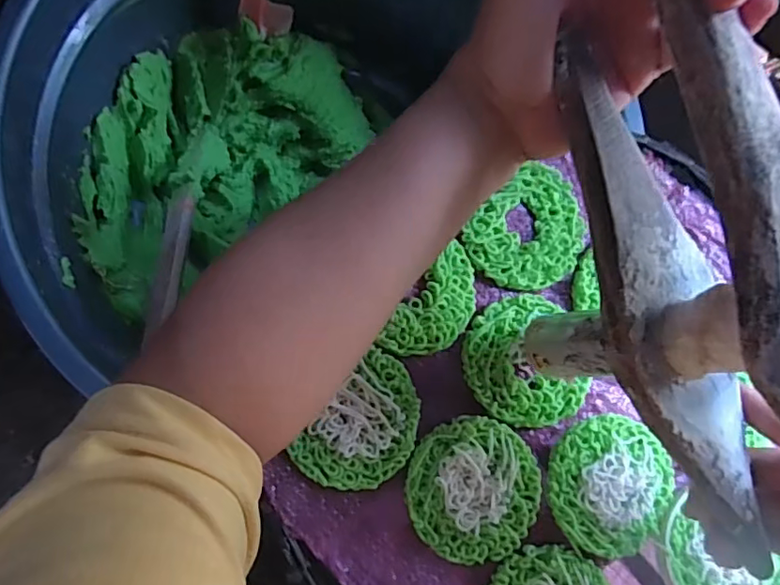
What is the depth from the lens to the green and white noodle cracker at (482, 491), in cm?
31.4
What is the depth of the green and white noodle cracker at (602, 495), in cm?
32.3
